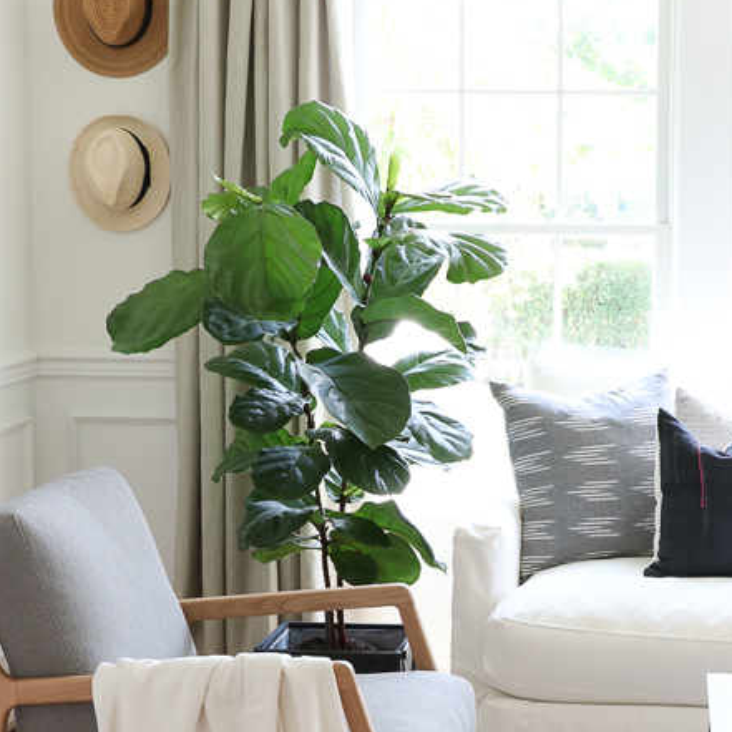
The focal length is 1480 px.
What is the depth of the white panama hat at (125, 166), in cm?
413.7
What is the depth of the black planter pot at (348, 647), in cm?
340.6
